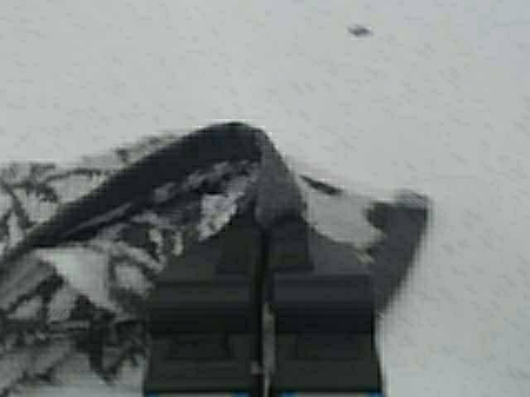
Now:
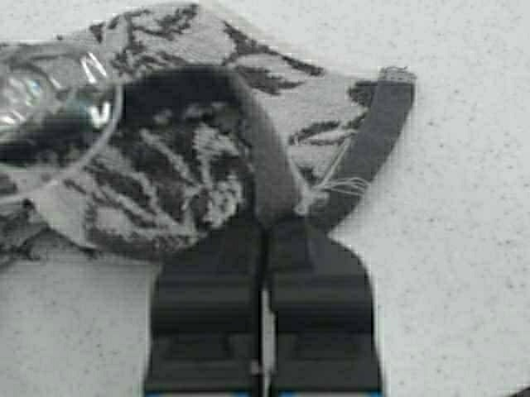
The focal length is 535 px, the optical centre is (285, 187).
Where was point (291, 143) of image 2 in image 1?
hidden
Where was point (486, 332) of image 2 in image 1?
out of view
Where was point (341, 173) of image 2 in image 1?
hidden
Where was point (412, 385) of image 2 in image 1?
out of view
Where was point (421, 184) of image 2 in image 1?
[437, 313]
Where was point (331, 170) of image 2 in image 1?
hidden
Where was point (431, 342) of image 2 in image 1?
out of view
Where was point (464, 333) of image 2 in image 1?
out of view
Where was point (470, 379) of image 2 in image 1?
out of view
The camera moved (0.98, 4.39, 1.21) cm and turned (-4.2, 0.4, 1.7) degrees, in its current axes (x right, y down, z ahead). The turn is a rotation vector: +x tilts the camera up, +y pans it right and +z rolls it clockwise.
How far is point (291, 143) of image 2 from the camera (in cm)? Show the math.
In image 1: hidden, so can't triangulate
Depth: about 28.3 cm
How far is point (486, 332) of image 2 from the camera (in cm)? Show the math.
In image 1: out of view, so can't triangulate
Depth: about 22.9 cm
